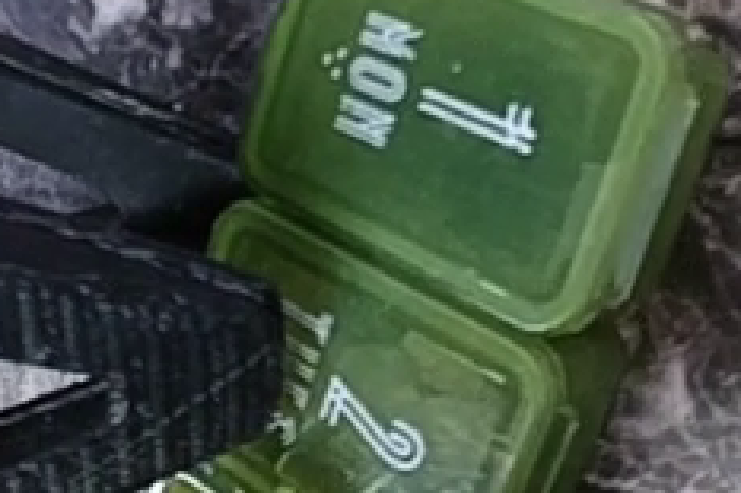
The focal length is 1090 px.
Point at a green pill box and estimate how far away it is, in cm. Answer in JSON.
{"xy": [494, 125], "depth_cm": 9.4}
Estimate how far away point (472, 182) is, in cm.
9.5
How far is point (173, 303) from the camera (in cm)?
9.1
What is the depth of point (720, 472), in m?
0.105
